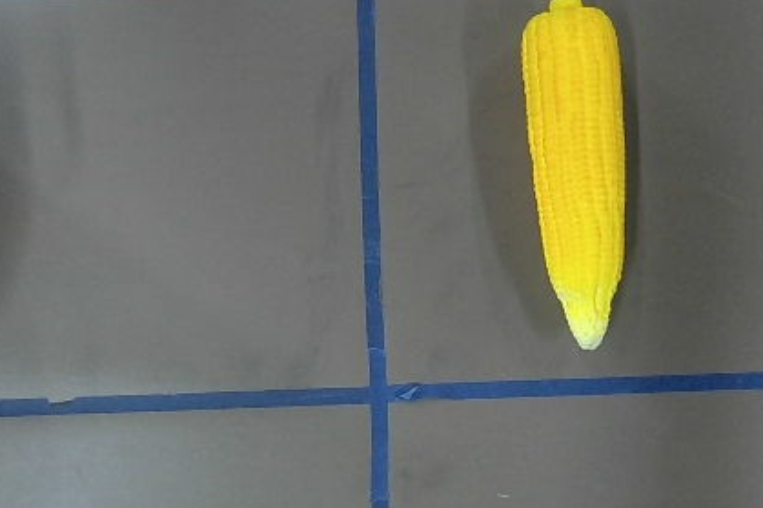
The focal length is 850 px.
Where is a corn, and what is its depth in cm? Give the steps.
Position in the image: (572, 73)
Edge pixels: (533, 174), (624, 168)
Span in the image = sqrt((624 - 533)^2 + (174 - 168)^2) = 91 px
Physical span ≈ 4.7 cm
Distance from the camera = focal length * physical span / span in the image = 850 * 4.7 / 91 = 43.9 cm
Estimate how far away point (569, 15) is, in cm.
43.8
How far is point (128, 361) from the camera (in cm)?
48.4
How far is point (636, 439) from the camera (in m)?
0.492
